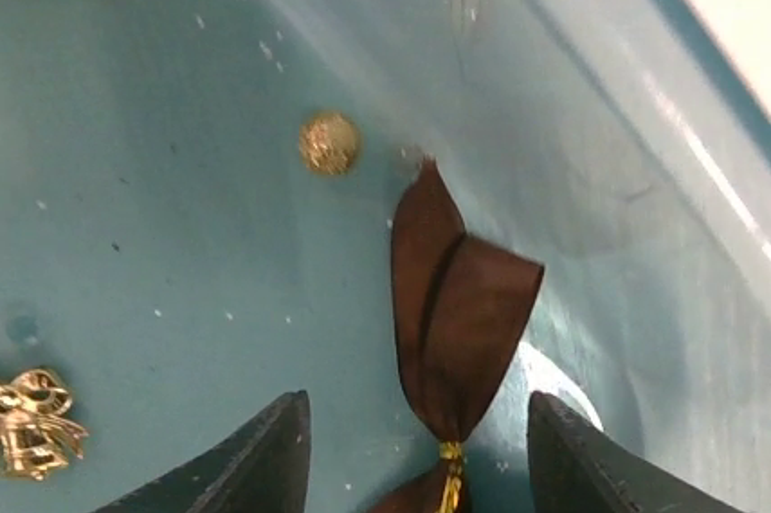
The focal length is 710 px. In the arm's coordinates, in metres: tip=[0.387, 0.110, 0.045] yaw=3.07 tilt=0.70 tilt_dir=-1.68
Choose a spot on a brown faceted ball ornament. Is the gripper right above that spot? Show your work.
Brown faceted ball ornament: at (328, 137)
Going straight down, the gripper lands at: (415, 394)
Gap right in the picture ≈ -0.019 m
Gap up in the picture ≈ 0.058 m
Picture right, in the arm's axes = (cos(yaw), sin(yaw)) = (cos(3.07), sin(3.07)) = (-0.997, 0.072)
Picture up, in the arm's axes = (-sin(yaw), cos(yaw)) = (-0.072, -0.997)
Move = gap right · picture right + gap up · picture up = -0.019 · (-0.997, 0.072) + 0.058 · (-0.072, -0.997) = (0.015, -0.059) m
New position = tip + move = (0.387, 0.110) + (0.015, -0.059) = (0.402, 0.051) m
Distance to move = √(0.015² + (-0.059)²) = 0.061 m
Lined up (within 0.02 m)? 0.061 ≥ 0.02, so no
